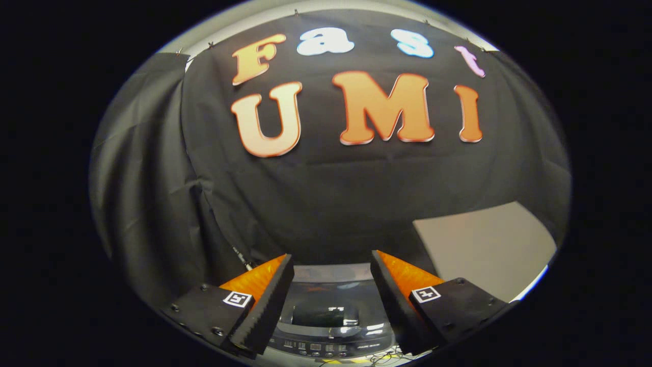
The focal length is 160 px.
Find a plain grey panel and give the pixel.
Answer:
[484, 244]

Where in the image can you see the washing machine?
(331,316)

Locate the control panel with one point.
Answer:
(318,348)

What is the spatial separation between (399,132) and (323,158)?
29.9 centimetres

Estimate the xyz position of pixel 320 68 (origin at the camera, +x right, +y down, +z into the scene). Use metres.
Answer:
(-0.038, -0.483, 0.432)

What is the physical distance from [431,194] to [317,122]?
56.5 cm

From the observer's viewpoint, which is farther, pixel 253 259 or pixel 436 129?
pixel 253 259

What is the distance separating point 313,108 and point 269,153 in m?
0.26

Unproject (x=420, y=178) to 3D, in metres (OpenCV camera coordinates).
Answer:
(0.360, -0.035, 0.584)

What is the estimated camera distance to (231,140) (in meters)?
0.59

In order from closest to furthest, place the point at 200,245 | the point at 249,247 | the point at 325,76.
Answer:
the point at 325,76, the point at 200,245, the point at 249,247

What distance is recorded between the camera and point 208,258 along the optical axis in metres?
0.58

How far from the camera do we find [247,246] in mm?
783

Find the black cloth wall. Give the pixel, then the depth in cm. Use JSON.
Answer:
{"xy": [331, 204], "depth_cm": 66.9}

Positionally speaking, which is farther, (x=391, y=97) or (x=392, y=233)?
(x=392, y=233)

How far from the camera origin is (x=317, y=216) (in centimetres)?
70.4

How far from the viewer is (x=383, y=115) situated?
493 mm

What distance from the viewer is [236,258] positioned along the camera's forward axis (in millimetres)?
745

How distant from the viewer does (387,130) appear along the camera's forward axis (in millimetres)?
515

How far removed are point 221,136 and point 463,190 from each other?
113.9 centimetres

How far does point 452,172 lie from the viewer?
554mm
